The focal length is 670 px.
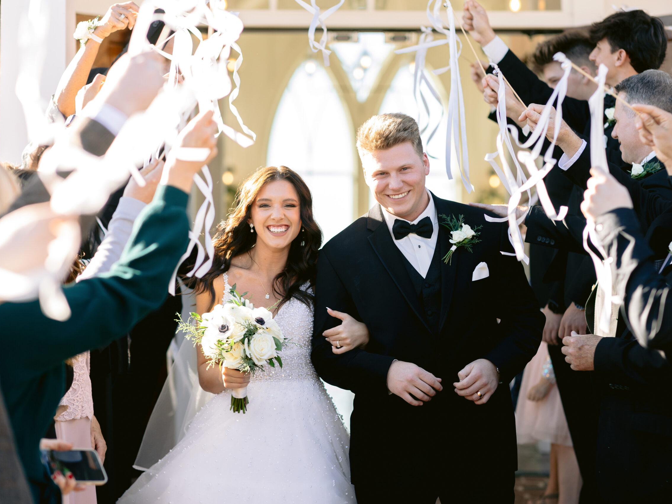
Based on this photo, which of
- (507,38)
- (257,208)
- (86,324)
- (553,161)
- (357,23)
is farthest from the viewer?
(507,38)

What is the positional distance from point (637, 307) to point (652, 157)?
1390 mm

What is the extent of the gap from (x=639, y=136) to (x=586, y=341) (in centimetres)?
91

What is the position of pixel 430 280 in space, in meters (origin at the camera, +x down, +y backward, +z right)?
(0.12, -2.87, 0.41)

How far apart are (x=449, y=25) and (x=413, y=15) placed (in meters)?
2.48

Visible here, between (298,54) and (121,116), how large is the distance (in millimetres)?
8566

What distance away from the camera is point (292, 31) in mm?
5029

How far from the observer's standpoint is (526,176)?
24.5 feet

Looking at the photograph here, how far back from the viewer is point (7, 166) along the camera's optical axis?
2.95 meters

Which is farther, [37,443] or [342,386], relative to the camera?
[342,386]

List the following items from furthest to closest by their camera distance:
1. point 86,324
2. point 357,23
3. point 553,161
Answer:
point 357,23, point 553,161, point 86,324

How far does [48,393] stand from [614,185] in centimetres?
157

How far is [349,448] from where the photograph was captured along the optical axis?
116 inches

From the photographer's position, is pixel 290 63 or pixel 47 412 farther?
pixel 290 63

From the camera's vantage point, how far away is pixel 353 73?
32.5 feet

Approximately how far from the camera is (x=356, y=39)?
6.40m

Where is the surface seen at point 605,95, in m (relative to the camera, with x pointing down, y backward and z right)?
(-0.89, -3.77, 1.53)

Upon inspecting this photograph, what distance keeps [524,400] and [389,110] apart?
6.07m

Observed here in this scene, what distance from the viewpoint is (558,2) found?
491 centimetres

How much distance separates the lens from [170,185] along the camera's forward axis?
1.62 m

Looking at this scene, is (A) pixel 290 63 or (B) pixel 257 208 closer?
(B) pixel 257 208

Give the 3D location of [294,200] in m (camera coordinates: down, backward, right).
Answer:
(-0.26, -3.40, -0.21)

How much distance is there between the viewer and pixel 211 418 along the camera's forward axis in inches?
125
